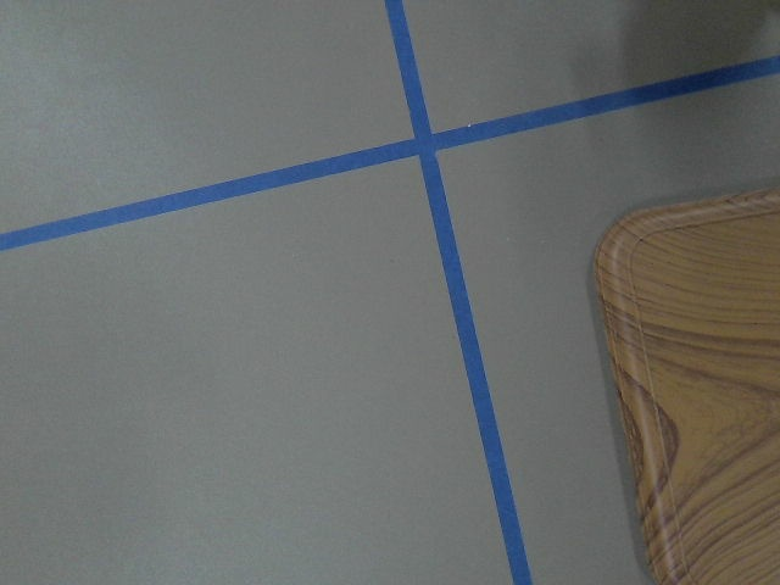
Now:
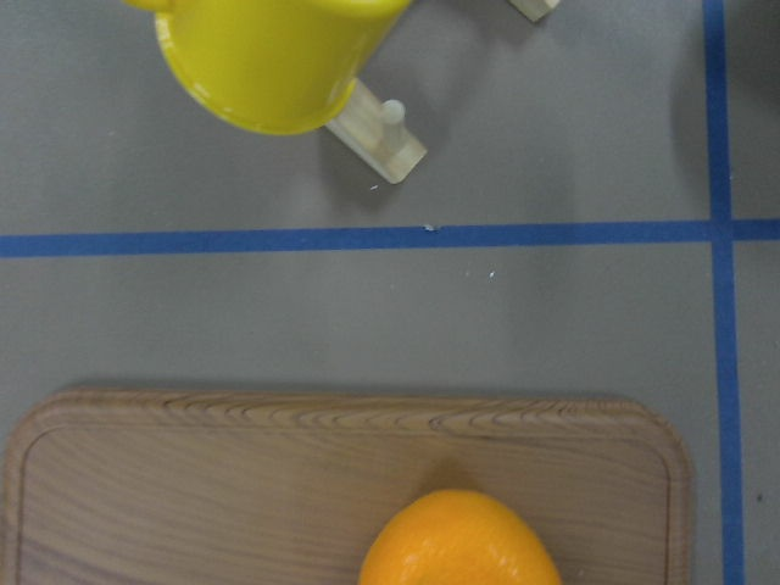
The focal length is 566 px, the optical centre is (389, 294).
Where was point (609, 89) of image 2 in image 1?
out of view
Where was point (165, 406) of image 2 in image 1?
[729, 202]
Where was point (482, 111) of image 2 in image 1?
out of view
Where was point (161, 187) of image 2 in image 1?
[664, 44]
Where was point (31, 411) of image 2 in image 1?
[618, 229]
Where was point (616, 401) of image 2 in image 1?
out of view
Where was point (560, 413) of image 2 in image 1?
out of view
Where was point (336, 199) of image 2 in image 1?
out of view
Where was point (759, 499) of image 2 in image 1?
out of view
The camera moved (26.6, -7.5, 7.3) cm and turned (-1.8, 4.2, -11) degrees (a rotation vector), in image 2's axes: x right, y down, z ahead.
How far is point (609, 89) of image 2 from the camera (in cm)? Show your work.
Same point in image 1: out of view, so can't triangulate
Depth by eye ≈ 26.6 cm
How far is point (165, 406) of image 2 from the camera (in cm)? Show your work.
Same point in image 1: (729, 202)
Lens distortion: small
Without the rotation = (729, 202) rotated by (1.8, -4.2, 11) degrees = (688, 248)
Disparity in x = 688 − 165 = 523 px
Pixels from centre = 688 − 389 = 299 px
Depth = (focal length × move right − pixels from centre × move ahead) ÷ disparity = (566 × 26.6 − 299 × 7.3) ÷ 523 = (15055.6 − 2182.7) ÷ 523 = 12872.9 ÷ 523 = 24.6 cm
